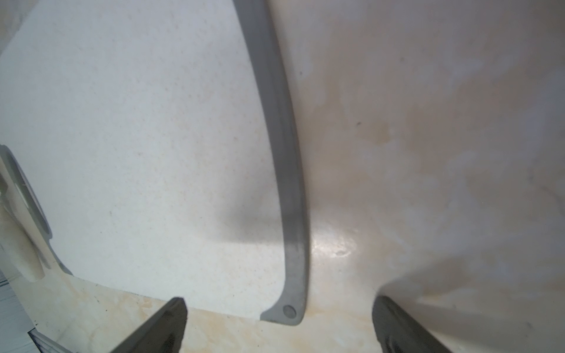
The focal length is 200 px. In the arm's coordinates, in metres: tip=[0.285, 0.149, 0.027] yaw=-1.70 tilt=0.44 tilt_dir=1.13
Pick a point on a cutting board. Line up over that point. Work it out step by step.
Cutting board: pixel (134, 129)
Where the gripper would land: (292, 274)
Gap right in the picture: about -0.102 m
Gap up in the picture: about 0.068 m
Picture right, in the arm's axes = (cos(yaw), sin(yaw)) = (cos(-1.70), sin(-1.70)) = (-0.129, -0.992)
Picture up, in the arm's axes = (-sin(yaw), cos(yaw)) = (0.992, -0.129)
Move = gap right * picture right + gap up * picture up = -0.102 * (-0.129, -0.992) + 0.068 * (0.992, -0.129) = (0.081, 0.092) m
Target = tip + move = (0.285, 0.149) + (0.081, 0.092) = (0.366, 0.241) m
Length of the move = sqrt(0.081^2 + 0.092^2) = 0.123 m
Lined up to begin with (within 0.02 m)? 0.123 >= 0.02, so no
